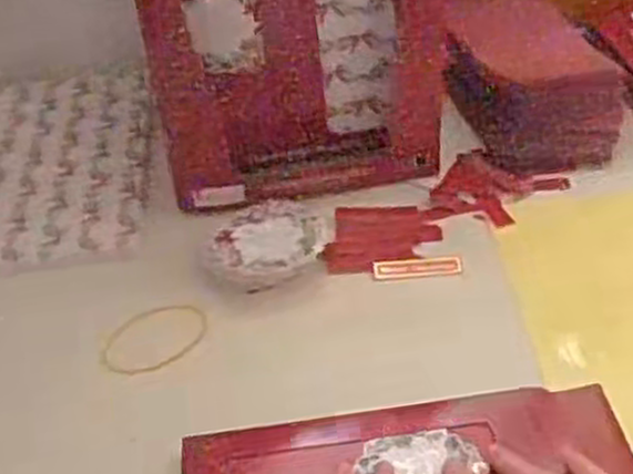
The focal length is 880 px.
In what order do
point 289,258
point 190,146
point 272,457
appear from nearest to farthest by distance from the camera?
point 272,457
point 289,258
point 190,146

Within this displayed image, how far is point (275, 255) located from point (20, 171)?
10.25 inches

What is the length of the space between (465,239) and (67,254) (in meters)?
0.279

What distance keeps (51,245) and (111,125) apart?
0.508ft

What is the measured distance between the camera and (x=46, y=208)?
0.677 meters

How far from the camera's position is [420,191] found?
65.8 cm

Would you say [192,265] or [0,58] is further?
[0,58]

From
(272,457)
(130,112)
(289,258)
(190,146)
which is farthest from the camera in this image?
(130,112)

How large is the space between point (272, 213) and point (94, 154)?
0.194m

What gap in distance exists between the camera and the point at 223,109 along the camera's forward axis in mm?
642

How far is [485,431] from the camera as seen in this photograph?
0.467 m

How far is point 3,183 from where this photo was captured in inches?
27.87

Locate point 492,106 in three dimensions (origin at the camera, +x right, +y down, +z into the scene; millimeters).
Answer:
(142, -105, 698)

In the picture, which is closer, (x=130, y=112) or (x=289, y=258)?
(x=289, y=258)

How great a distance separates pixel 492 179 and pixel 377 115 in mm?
101

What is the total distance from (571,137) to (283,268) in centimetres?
26.3

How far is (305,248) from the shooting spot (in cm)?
58.2

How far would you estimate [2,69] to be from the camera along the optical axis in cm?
82.0

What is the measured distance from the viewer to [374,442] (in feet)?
1.534

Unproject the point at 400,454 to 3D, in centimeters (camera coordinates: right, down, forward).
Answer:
(4.4, 11.5, 45.9)

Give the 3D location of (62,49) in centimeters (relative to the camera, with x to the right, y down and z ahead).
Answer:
(-23.9, -17.8, 84.8)

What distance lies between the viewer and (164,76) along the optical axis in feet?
2.039

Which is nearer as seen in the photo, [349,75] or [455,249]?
[455,249]
